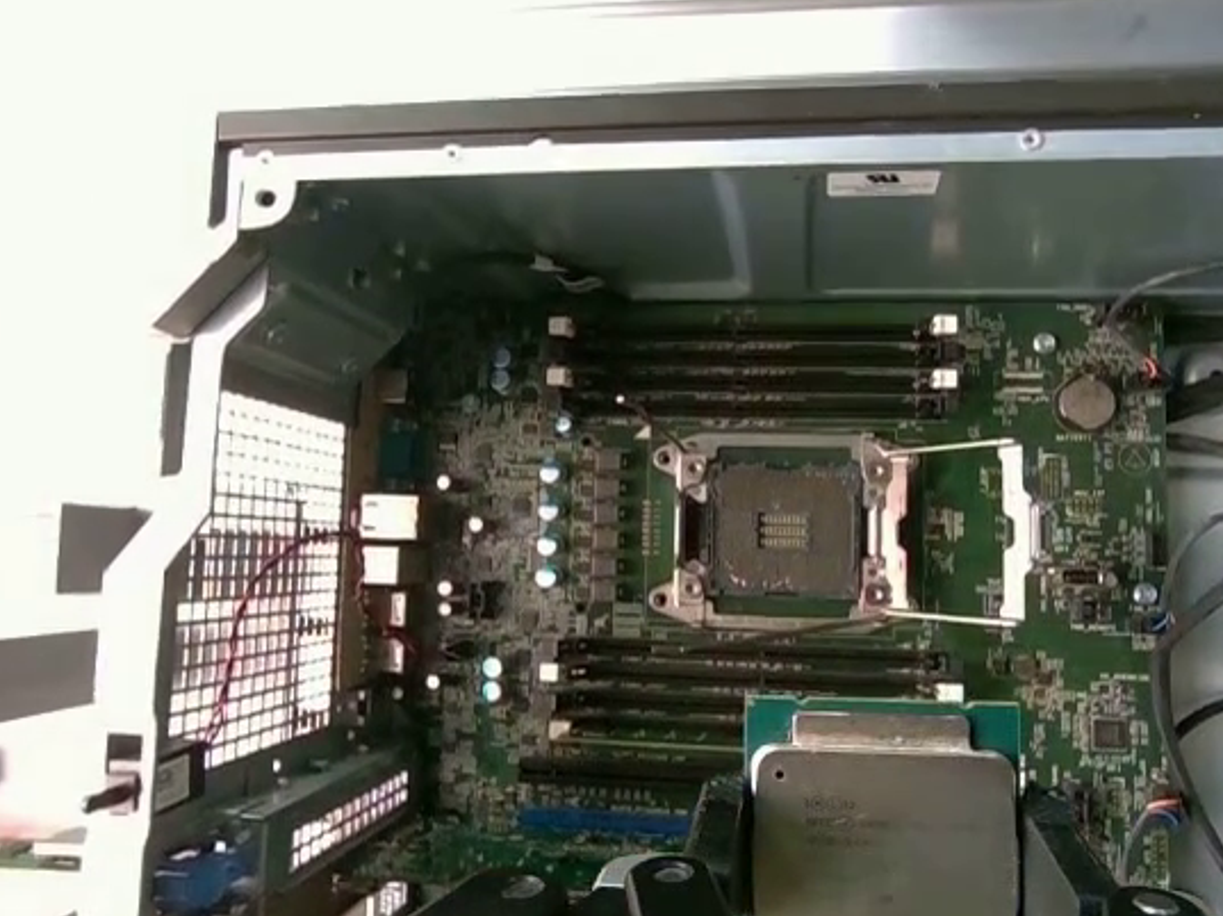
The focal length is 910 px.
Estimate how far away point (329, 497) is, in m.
0.327
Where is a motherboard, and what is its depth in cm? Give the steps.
Pixel: (700, 509)
Opposite edges: (417, 590), (1157, 600)
Size in pixels = √((1157 - 417)² + (600 - 590)²) = 740 px
Actual size ≈ 28.1 cm
Distance = focal length · actual size / size in pixels = 910 · 28.1 / 740 = 34.6 cm
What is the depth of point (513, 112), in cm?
21.8
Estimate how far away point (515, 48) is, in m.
0.396
